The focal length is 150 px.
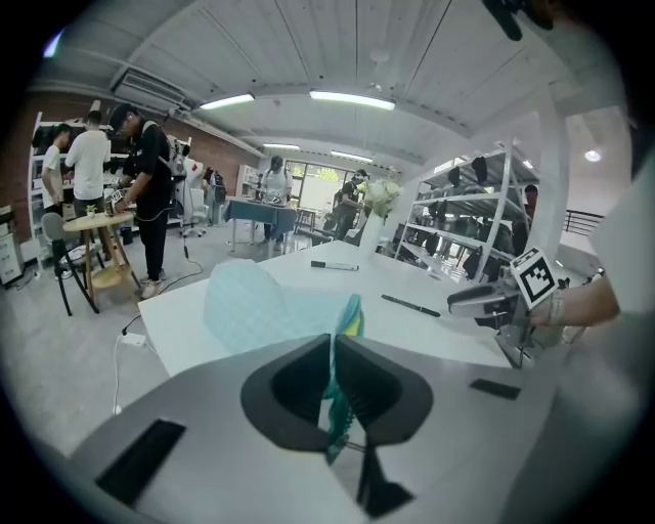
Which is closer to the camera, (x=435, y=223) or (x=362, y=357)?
(x=362, y=357)

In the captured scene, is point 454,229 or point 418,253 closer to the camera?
point 454,229

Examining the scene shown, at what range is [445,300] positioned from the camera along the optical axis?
39.8 centimetres

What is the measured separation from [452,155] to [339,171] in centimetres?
313.4

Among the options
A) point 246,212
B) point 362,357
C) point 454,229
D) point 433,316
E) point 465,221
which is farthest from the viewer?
point 246,212

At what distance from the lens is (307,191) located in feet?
15.31

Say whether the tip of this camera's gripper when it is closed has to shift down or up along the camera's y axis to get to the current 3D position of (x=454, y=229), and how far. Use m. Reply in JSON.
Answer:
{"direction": "up", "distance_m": 0.431}

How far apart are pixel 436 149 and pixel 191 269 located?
492.1cm

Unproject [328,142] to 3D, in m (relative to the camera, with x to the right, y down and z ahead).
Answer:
(-0.065, -3.155, 3.517)

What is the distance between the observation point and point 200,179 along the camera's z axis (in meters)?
2.72

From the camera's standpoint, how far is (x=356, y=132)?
9.866ft

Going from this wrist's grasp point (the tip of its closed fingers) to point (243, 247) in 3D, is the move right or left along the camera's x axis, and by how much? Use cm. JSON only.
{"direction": "left", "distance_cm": 149.4}

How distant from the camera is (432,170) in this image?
336.0cm

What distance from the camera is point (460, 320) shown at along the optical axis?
299mm

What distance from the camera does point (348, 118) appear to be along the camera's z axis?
8.138ft

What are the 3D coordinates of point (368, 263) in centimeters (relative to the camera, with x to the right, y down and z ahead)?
(14.1, 0.8, 55.6)

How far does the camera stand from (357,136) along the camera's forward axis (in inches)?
126.36

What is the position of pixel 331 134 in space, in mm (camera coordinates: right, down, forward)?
(16, -3313, 3370)

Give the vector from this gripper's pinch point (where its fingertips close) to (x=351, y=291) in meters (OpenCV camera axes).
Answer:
(0.038, 0.012, 0.224)

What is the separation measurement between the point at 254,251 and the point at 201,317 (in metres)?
2.47

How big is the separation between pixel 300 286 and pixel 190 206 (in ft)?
10.85

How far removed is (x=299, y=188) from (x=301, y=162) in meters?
0.89

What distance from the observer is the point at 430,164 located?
3.22 metres

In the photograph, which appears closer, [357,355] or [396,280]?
[357,355]

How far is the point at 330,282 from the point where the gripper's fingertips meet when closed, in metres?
0.24

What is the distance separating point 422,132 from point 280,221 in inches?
124.51

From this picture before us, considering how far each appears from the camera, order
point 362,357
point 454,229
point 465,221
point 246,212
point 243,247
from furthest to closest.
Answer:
point 243,247 → point 246,212 → point 454,229 → point 465,221 → point 362,357
